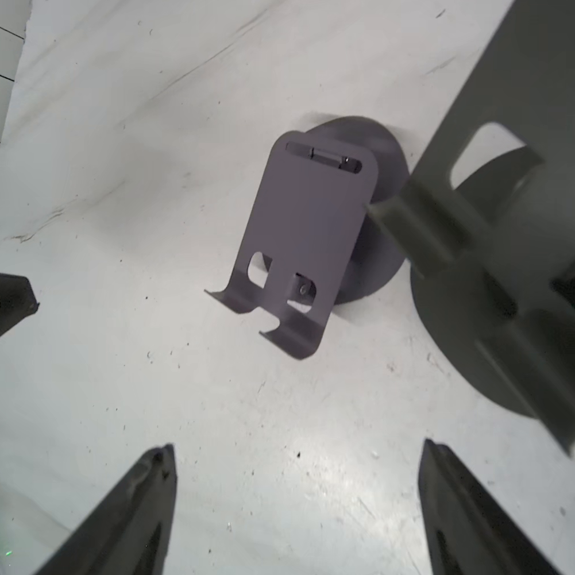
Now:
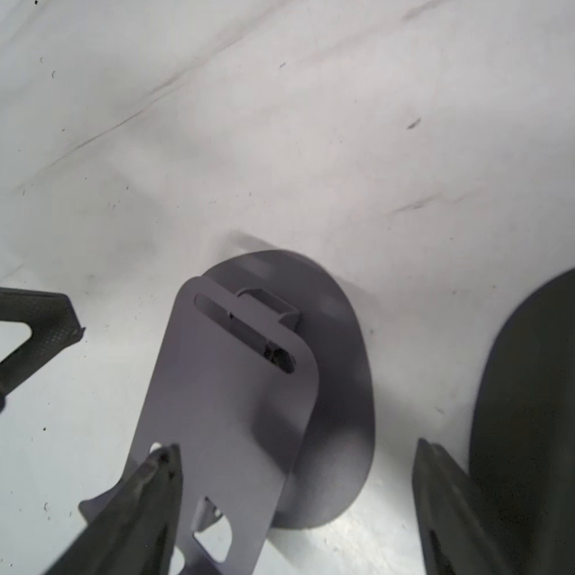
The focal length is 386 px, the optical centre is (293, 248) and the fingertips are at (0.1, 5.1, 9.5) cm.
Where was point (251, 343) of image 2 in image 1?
[329, 163]
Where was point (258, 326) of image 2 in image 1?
[333, 151]
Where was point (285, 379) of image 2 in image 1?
[354, 178]
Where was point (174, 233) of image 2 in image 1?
[260, 125]
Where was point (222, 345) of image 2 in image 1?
[308, 170]
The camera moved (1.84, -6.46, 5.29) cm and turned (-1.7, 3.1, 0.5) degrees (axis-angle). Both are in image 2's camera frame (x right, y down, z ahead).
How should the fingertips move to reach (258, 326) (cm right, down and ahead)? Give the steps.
Same point in image 1: (333, 151)
Lens distortion: small
With the camera's turn undone = (333, 151) rotated by (1.7, -3.1, -0.5) degrees = (311, 139)
Parallax in y = 139 − 326 = -187 px
Pixels from centre = 139 − 248 = -109 px
Depth = (focal length × move down − pixels from centre × move ahead) ÷ parallax = (386 × (-6.46) − (-109) × 5.29) ÷ (-187) = (-2493.56 − (-576.61)) ÷ (-187) = -1916.95 ÷ (-187) = 10.3 cm
Right of the camera ≈ -0.9 cm
Down from the camera ≈ 1.9 cm
From the fingertips = (right, down, depth) − fingertips = (-0.9, 1.9, 10.3) − (0.1, 5.1, 9.5) = (-1.0, -3.2, 0.8) cm
Between the fingers? no
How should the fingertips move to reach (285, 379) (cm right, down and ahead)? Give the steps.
Same point in image 1: (354, 178)
Lens distortion: small
With the camera's turn undone = (354, 178) rotated by (1.7, -3.1, -0.5) degrees = (332, 166)
Parallax in y = 166 − 379 = -213 px
Pixels from centre = 166 − 248 = -82 px
Depth = (focal length × move down − pixels from centre × move ahead) ÷ parallax = (386 × (-6.46) − (-82) × 5.29) ÷ (-213) = (-2493.56 − (-433.78)) ÷ (-213) = -2059.78 ÷ (-213) = 9.7 cm
Right of the camera ≈ -0.2 cm
Down from the camera ≈ 3.1 cm
From the fingertips = (right, down, depth) − fingertips = (-0.2, 3.1, 9.7) − (0.1, 5.1, 9.5) = (-0.3, -2.0, 0.2) cm
Between the fingers? maybe
